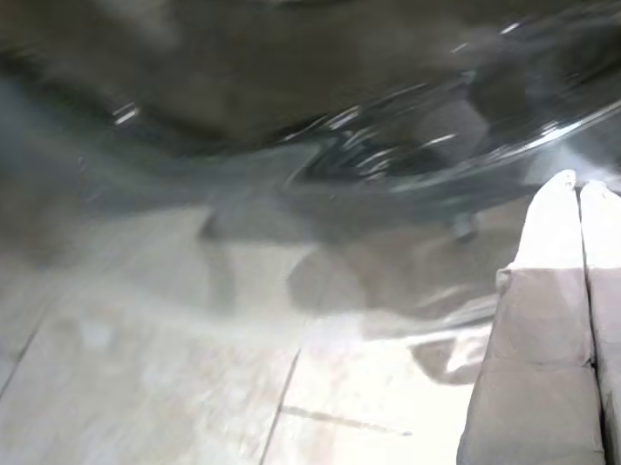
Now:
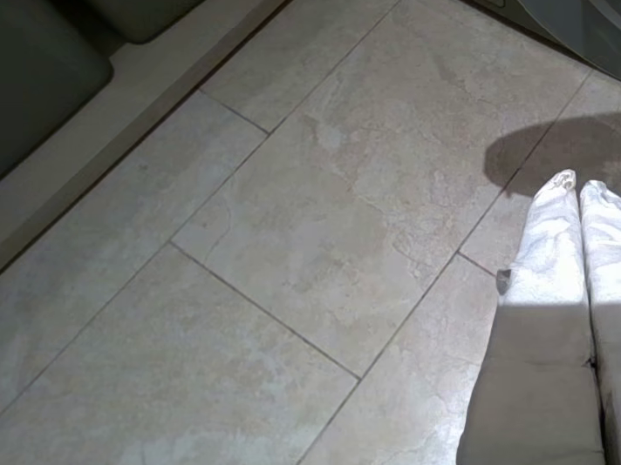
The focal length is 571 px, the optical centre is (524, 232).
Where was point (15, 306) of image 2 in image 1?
out of view
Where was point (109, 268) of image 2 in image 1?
out of view
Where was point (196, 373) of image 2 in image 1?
out of view
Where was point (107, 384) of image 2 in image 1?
out of view
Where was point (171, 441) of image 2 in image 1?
out of view
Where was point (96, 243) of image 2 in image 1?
out of view
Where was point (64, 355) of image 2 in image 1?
out of view
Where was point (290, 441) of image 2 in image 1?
out of view
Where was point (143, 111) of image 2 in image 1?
out of view
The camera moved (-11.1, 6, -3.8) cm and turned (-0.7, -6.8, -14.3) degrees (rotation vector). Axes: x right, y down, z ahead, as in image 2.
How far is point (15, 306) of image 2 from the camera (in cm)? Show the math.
In image 1: out of view, so can't triangulate
Depth by eye ≈ 73.5 cm
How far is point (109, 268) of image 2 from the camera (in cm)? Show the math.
In image 1: out of view, so can't triangulate
Depth by eye ≈ 74.7 cm
